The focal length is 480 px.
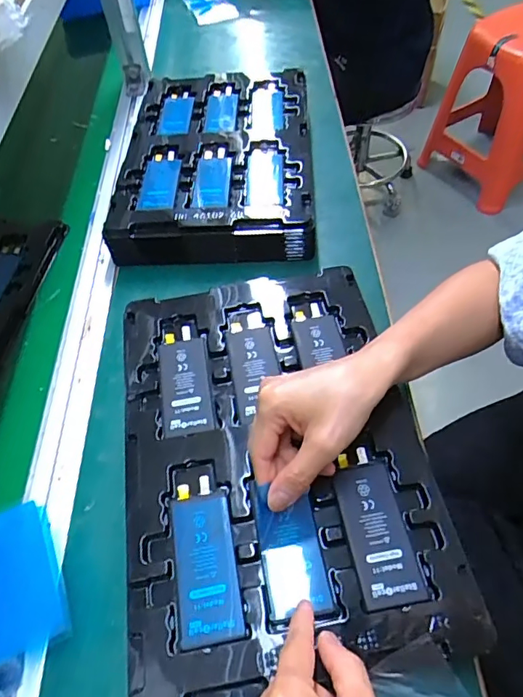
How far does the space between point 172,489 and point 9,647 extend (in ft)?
0.468

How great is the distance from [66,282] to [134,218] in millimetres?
115

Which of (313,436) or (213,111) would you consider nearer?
(313,436)

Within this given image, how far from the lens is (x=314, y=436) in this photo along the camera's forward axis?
32.7 centimetres

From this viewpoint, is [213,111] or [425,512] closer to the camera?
[425,512]

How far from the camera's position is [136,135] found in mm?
630

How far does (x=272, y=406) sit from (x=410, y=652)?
0.174 m

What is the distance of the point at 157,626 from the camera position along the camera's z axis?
317mm

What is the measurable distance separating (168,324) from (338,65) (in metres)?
1.031

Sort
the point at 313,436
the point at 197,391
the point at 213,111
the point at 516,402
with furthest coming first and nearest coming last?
the point at 213,111
the point at 516,402
the point at 197,391
the point at 313,436

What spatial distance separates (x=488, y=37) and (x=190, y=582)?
150.4cm

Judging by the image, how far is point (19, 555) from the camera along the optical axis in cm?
35.1

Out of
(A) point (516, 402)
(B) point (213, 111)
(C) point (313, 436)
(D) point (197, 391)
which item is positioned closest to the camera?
(C) point (313, 436)

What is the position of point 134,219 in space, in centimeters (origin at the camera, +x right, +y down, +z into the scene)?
(-13.9, -14.1, 52.9)

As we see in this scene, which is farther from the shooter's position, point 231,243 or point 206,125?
point 206,125

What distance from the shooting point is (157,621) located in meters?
0.319

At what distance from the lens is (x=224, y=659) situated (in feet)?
0.996

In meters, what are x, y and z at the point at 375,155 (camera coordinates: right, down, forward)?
(0.380, -0.643, 1.608)

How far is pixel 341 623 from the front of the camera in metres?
0.310

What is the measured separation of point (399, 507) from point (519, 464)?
9.38 inches

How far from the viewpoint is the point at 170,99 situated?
67.1 centimetres

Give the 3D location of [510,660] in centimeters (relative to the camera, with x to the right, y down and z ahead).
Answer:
(22.6, 28.3, 43.9)

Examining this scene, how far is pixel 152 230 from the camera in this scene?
525mm
